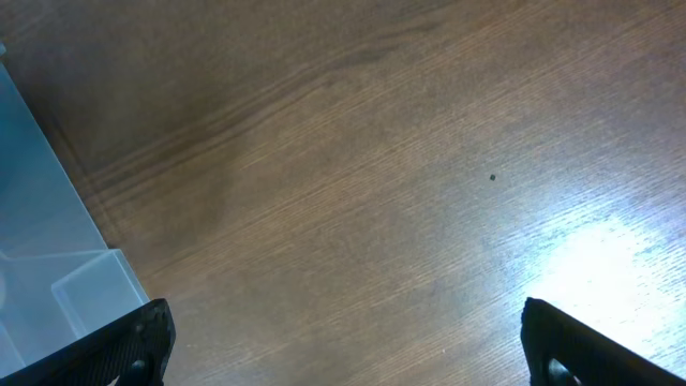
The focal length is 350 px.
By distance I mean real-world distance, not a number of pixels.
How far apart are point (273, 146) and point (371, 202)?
0.312 ft

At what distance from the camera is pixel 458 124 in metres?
0.286

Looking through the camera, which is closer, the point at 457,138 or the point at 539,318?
the point at 539,318

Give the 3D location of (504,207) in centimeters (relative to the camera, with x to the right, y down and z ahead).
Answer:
(13.5, 1.3, 28.4)

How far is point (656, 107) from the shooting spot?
0.275 m

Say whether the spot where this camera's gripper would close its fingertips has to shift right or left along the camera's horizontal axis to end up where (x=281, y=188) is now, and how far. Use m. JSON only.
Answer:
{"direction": "left", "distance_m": 0.049}

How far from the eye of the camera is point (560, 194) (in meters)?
0.281

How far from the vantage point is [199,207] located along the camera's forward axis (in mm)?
301

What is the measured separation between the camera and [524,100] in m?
0.282

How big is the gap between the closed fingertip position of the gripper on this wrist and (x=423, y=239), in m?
0.206

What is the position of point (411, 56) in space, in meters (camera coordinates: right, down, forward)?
(0.059, -0.113, 0.288)

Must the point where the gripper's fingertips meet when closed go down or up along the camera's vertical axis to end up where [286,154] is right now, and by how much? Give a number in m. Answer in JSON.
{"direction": "up", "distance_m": 0.066}

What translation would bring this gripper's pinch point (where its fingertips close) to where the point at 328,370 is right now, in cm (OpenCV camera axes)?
(-0.9, 11.7, 20.0)

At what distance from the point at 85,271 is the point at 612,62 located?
1.574 ft

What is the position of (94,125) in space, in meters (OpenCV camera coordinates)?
(-0.219, -0.059, 0.307)

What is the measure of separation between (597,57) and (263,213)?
0.302m

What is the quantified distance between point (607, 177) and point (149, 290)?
1.304ft

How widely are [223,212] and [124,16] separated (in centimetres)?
19.5

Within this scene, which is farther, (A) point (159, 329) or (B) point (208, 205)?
(B) point (208, 205)

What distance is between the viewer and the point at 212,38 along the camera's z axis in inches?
11.78

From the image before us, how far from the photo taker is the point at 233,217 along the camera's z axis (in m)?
0.300

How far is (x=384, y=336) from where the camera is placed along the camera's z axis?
0.291m

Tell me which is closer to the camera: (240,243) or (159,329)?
(159,329)

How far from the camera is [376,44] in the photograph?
0.290 metres

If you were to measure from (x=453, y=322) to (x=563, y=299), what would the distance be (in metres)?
0.090
